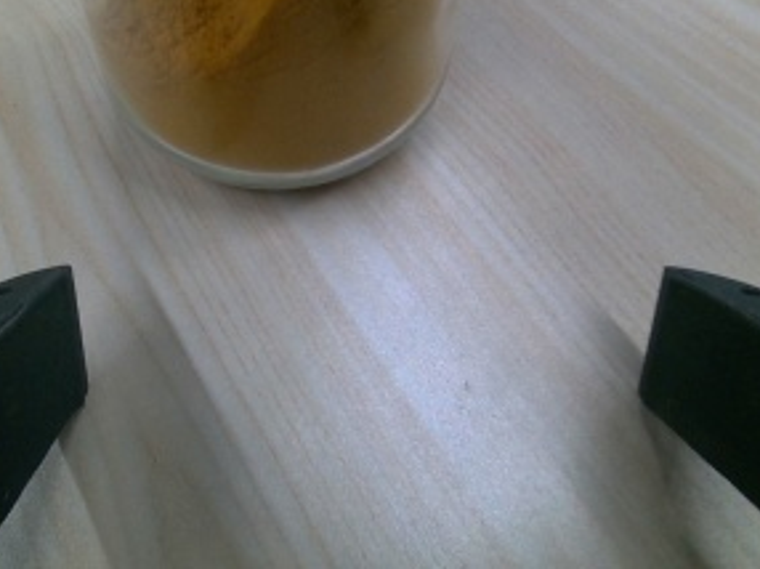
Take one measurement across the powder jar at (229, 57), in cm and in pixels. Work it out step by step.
True span ≈ 7.8 cm
Endpoints: (110, 57), (439, 57)
Apparent span = 439 - 110 = 329 px
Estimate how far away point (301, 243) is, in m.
0.147
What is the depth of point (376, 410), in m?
0.128
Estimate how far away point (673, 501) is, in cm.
12.0
